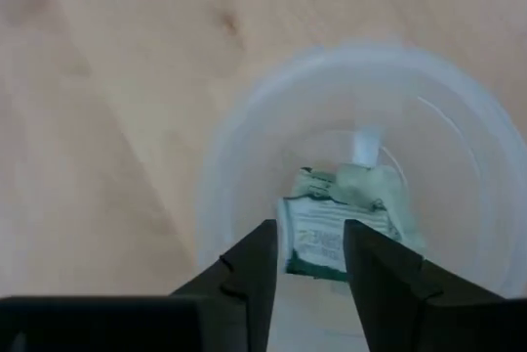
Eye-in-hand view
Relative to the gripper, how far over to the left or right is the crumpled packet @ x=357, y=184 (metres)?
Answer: 0.02 to the right
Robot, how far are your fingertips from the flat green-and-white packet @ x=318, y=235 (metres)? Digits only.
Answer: 0.02
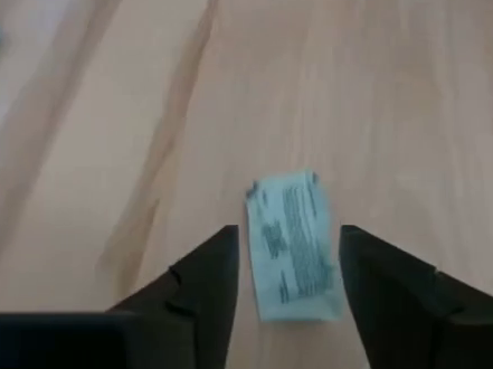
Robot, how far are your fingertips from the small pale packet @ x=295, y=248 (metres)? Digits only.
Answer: 0.03
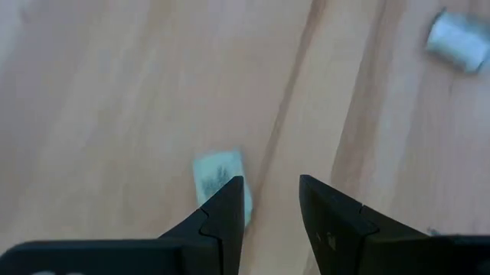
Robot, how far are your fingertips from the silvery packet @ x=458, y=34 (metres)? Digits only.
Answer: 0.18
